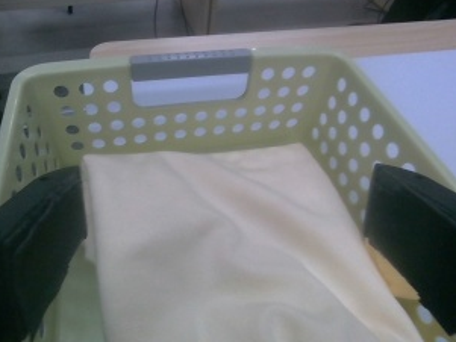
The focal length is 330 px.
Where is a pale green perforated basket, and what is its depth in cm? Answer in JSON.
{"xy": [311, 103], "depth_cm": 24.8}
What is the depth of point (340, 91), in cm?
22.2
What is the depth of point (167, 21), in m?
1.532
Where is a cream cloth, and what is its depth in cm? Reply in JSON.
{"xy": [224, 245], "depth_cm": 16.8}
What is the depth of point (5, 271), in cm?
6.0
